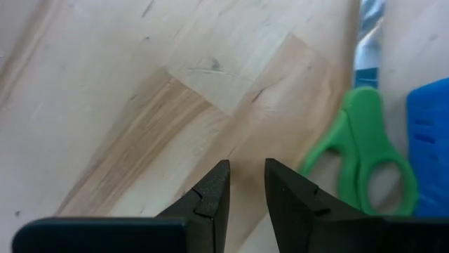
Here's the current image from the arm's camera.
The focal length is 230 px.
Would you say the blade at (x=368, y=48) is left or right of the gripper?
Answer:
It's right for the blade at (x=368, y=48).
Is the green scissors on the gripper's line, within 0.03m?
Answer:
No
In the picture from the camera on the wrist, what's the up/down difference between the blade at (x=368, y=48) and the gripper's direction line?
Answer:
Move 0.055m up.
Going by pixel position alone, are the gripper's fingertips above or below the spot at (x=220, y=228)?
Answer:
The gripper's fingertips appear above the spot at (x=220, y=228) in the picture.
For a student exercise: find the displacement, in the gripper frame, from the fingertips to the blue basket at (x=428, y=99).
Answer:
Roughly 0.073m right, 0.035m up and 0.005m back.
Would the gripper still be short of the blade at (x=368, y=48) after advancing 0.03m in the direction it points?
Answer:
No
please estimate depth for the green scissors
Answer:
Around 0.104m.
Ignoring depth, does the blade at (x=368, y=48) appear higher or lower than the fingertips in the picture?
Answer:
The blade at (x=368, y=48) is higher in the picture.
